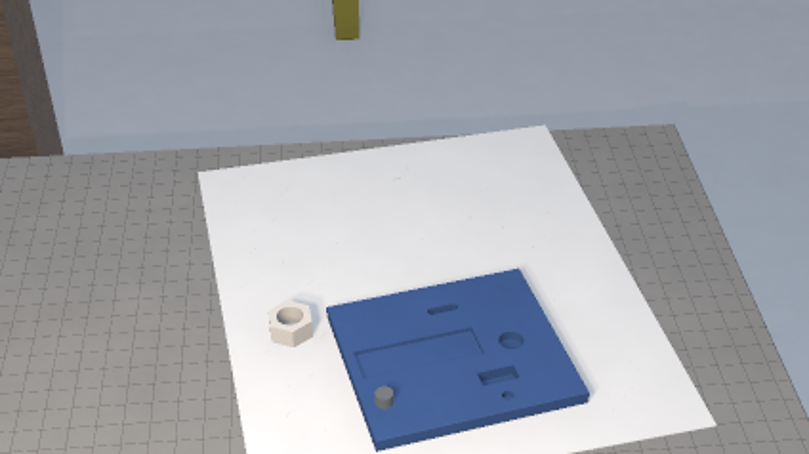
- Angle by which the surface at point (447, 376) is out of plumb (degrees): 90
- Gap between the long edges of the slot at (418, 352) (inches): 1
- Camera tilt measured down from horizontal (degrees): 39
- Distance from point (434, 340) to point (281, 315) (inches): 5
